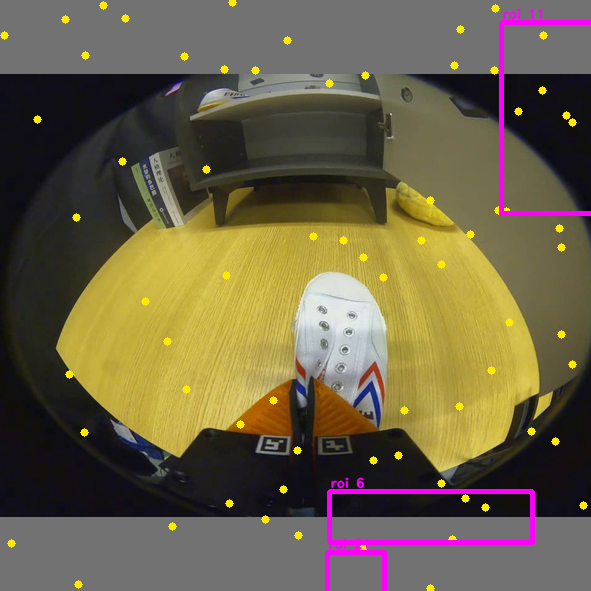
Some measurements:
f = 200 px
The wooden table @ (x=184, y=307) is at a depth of two hundred thirty-eight millimetres.
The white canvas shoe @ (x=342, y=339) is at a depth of one hundred thirty-eight millimetres.
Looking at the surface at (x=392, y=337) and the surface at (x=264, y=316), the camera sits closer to the surface at (x=392, y=337).
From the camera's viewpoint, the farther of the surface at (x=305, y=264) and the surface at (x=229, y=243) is the surface at (x=229, y=243).
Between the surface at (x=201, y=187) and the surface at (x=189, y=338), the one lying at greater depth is the surface at (x=201, y=187).
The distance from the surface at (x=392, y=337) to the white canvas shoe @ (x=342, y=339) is seventy-nine millimetres.
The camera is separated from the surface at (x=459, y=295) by one hundred ninety-nine millimetres.
